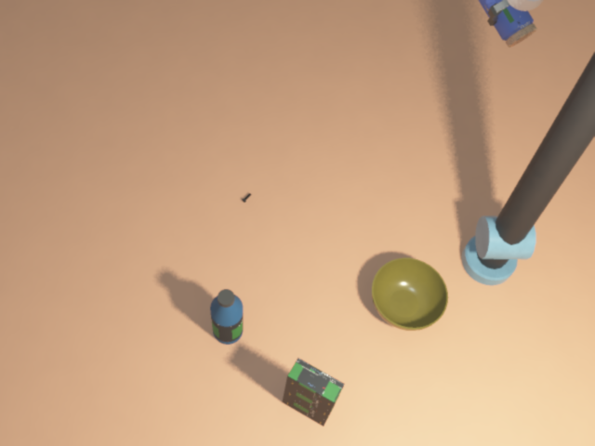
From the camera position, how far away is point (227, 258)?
4.674 feet

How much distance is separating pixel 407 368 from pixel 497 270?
0.283m

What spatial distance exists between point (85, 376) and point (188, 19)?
36.60 inches

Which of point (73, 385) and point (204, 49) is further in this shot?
point (204, 49)

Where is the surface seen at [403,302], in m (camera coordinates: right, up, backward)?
(0.218, -0.163, -1.401)

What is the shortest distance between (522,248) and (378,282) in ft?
0.943

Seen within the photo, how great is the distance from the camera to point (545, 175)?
1.138m

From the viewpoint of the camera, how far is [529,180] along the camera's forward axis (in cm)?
117.5

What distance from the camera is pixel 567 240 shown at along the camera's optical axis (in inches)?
59.18

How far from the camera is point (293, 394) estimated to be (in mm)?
1204

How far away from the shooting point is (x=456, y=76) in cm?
170.8

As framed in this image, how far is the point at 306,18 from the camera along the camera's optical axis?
1.768 meters

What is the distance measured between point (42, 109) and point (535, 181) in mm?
1090

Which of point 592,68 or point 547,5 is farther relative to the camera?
point 547,5

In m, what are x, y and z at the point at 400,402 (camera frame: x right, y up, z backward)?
(0.196, -0.343, -1.305)

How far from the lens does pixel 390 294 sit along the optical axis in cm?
140.6
